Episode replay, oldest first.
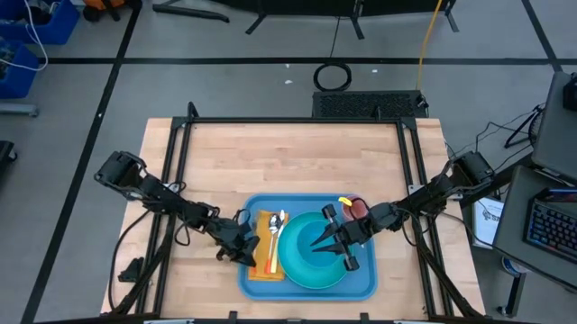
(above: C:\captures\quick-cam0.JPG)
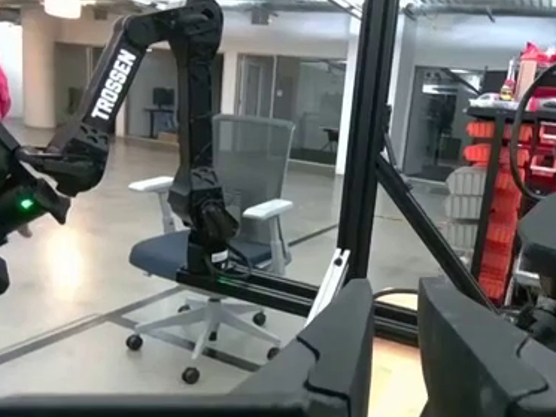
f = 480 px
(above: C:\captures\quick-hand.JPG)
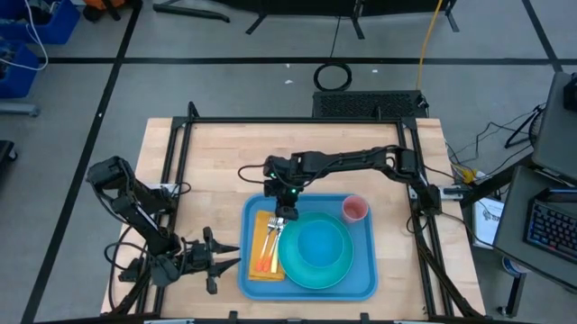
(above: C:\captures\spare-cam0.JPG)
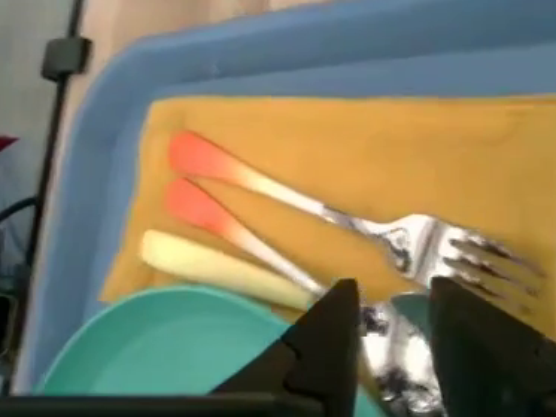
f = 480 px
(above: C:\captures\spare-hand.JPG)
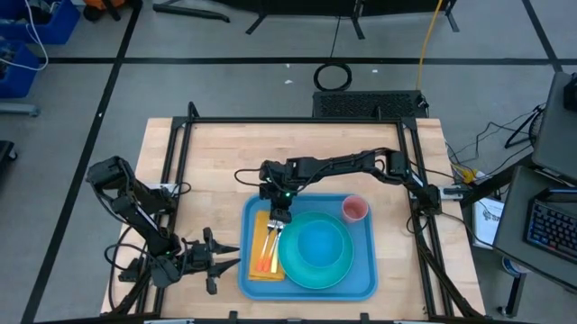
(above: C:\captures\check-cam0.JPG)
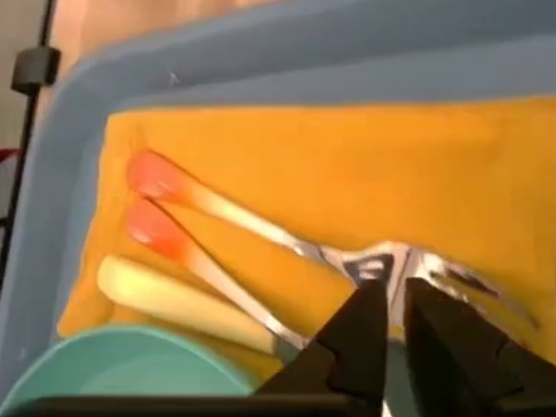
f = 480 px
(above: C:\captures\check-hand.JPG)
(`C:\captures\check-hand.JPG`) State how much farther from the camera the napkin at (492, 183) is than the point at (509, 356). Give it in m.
0.06
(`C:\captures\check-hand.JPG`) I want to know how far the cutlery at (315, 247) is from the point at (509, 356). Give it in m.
0.11
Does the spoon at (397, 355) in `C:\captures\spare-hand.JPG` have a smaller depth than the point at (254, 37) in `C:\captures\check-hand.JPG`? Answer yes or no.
yes
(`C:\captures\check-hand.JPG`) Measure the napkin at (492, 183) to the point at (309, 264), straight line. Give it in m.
0.07
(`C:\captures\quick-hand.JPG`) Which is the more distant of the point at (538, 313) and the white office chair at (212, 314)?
white office chair at (212, 314)
